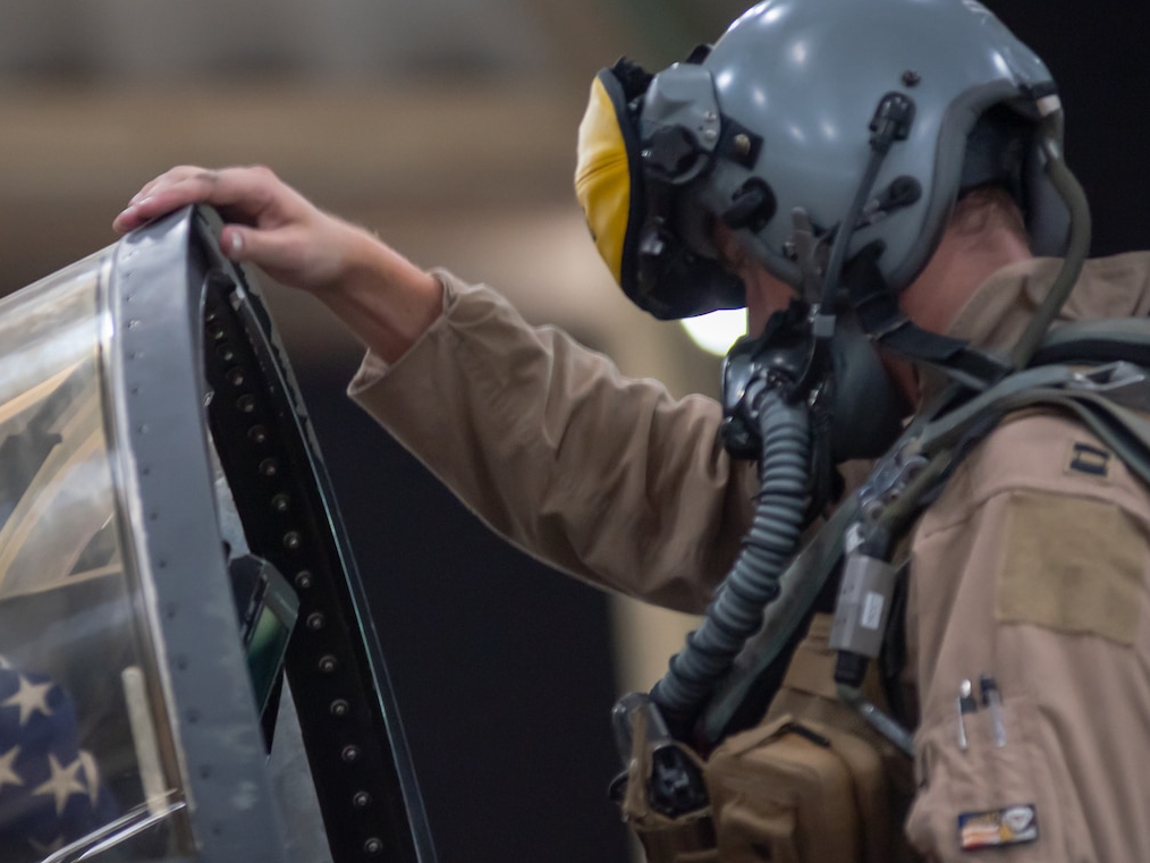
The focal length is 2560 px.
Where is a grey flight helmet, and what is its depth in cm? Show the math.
Pixel: (822, 141)
Edges: (582, 191), (1054, 91)
Size in pixels = √((1054 − 582)² + (191 − 91)²) = 482 px
Actual size ≈ 35.8 cm
Depth = focal length × actual size ÷ size in pixels = 2560 × 35.8 ÷ 482 = 190.1 cm
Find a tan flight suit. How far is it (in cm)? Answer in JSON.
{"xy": [977, 578], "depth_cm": 163.1}
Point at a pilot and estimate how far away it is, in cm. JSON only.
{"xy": [906, 306], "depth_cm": 193.8}
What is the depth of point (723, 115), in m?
1.93
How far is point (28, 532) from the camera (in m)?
1.60
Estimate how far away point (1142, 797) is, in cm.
157.8
